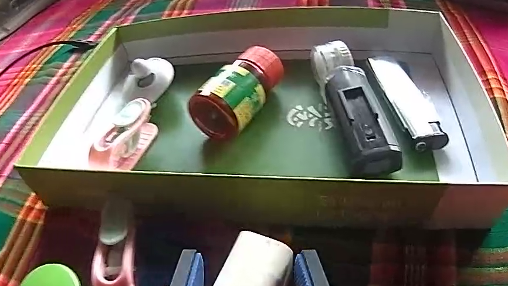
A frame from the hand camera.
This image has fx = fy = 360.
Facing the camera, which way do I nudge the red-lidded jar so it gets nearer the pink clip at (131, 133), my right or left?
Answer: Right.
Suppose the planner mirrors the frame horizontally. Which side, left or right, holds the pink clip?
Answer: Right.
